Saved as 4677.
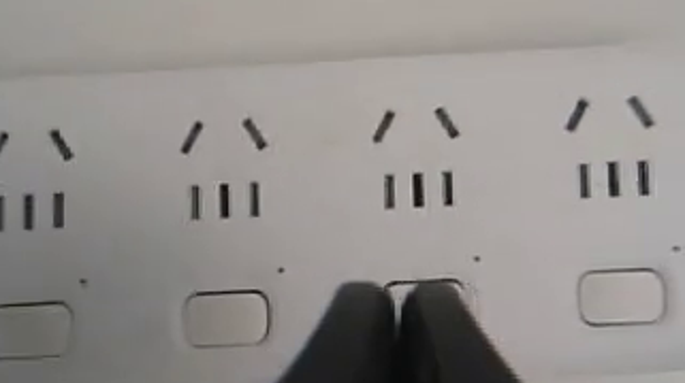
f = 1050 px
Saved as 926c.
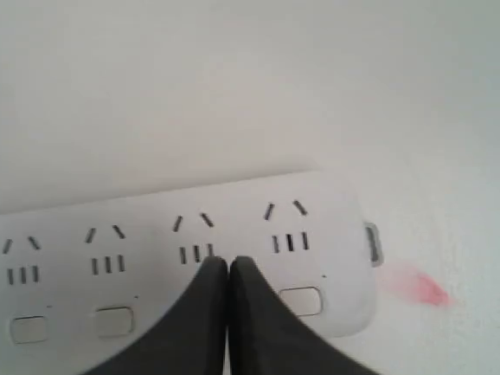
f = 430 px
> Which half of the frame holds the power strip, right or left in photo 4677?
Left.
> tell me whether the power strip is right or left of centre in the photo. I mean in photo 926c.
Left.
